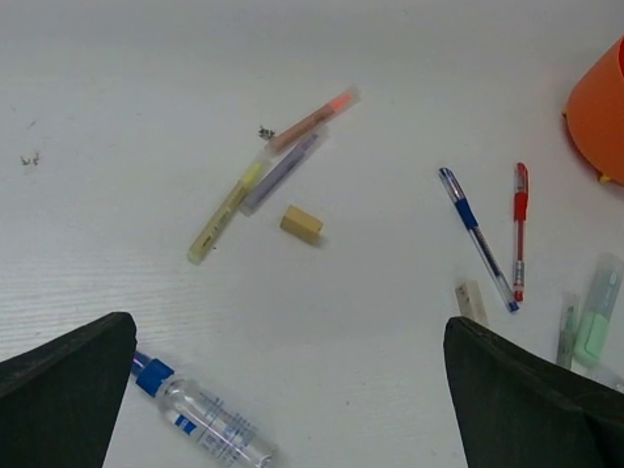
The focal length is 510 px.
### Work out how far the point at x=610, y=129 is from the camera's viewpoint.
49.8 cm

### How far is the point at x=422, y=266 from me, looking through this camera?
45.0 cm

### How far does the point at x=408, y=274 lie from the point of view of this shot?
44.3 cm

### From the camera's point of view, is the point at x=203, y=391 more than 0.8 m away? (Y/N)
N

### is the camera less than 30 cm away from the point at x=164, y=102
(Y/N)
N

